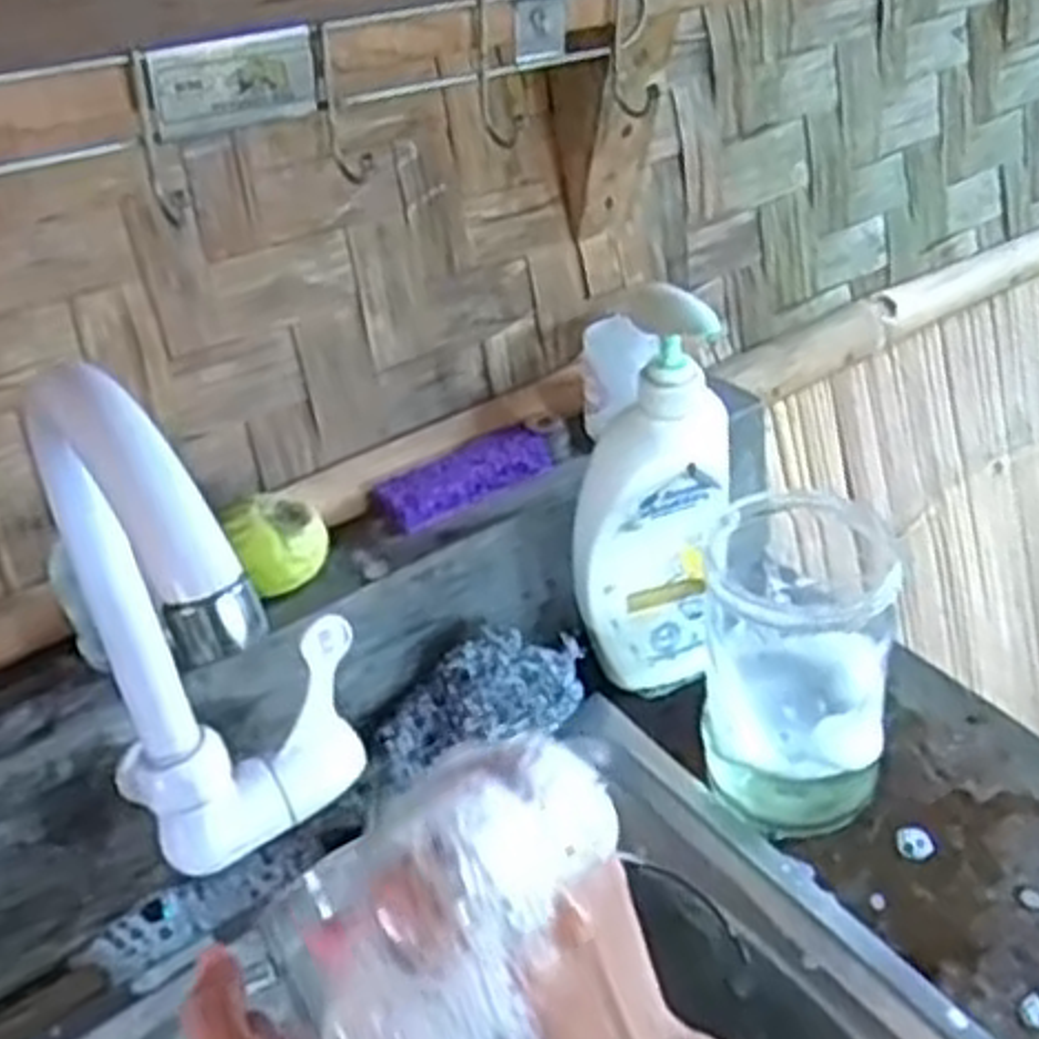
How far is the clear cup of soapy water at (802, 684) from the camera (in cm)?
65.1
